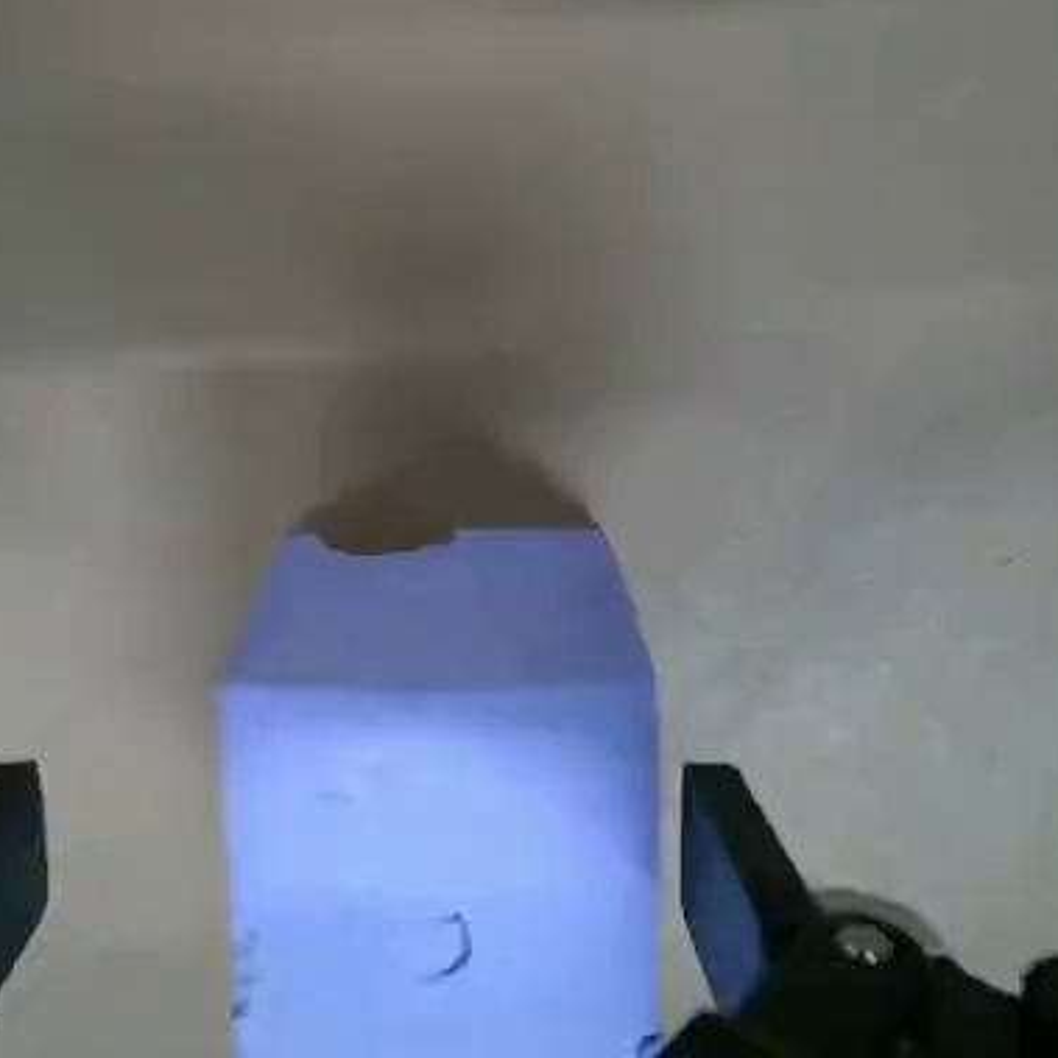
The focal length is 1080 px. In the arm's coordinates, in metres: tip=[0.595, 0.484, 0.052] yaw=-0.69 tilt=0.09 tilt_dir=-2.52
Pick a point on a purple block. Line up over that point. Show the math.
Purple block: at (434, 783)
Going straight down, the gripper lands at: (371, 771)
Offset right in the image ≈ 0.009 m
Offset up in the image ≈ 0.009 m
Image right, in the arm's axes = (cos(yaw), sin(yaw)) = (cos(-0.69), sin(-0.69)) = (0.771, -0.637)
Image up, in the arm's axes = (-sin(yaw), cos(yaw)) = (0.637, 0.771)
Move = offset right · image right + offset up · image up = 0.009 · (0.771, -0.637) + 0.009 · (0.637, 0.771) = (0.013, 0.001) m
Goal = tip + move = (0.595, 0.484) + (0.013, 0.001) = (0.608, 0.485) m
Distance to move = √(0.013² + 0.001²) = 0.013 m
Lined up before moving (within 0.02 m)? 0.013 < 0.02, so yes
